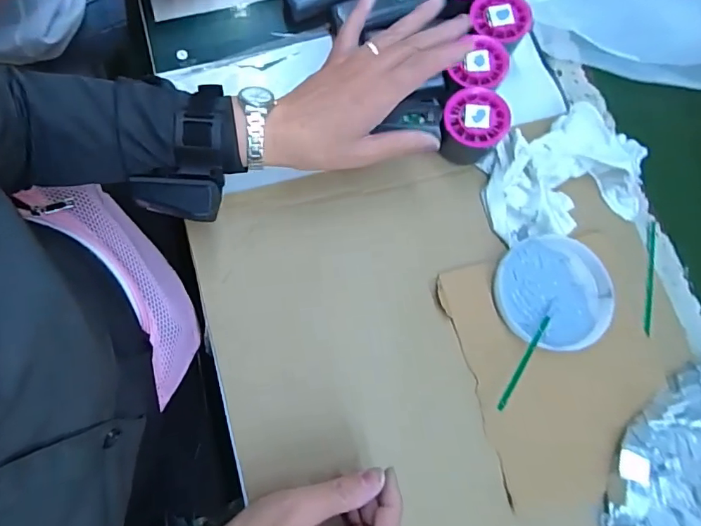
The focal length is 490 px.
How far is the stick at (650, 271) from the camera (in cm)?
45.7
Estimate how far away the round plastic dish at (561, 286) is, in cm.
43.6
